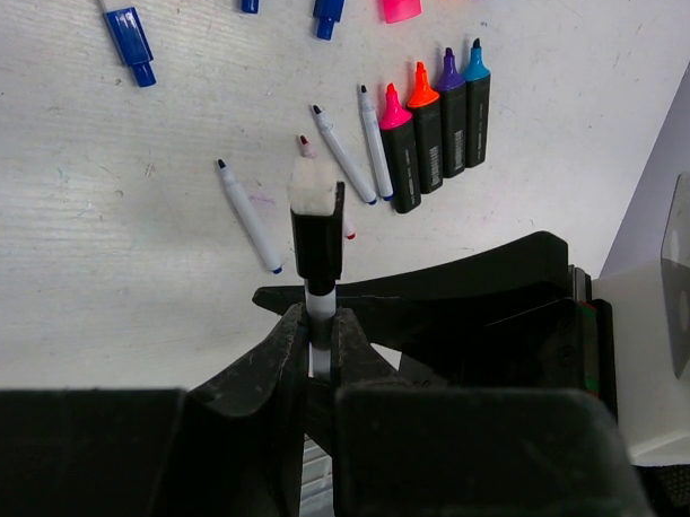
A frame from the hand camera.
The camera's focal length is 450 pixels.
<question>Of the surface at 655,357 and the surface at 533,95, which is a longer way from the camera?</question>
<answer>the surface at 533,95</answer>
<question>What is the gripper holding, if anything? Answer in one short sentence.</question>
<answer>It is holding a white marker with a black cap that has a whitish eraser-like tip.</answer>
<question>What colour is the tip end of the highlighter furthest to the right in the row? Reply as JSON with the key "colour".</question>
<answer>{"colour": "blue"}</answer>
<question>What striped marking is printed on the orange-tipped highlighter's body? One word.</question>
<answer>Barcode</answer>
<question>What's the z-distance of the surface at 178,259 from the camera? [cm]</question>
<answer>roughly 27 centimetres</answer>
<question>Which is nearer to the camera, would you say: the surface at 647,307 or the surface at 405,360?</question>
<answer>the surface at 647,307</answer>
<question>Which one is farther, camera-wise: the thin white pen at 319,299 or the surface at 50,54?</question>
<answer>the surface at 50,54</answer>
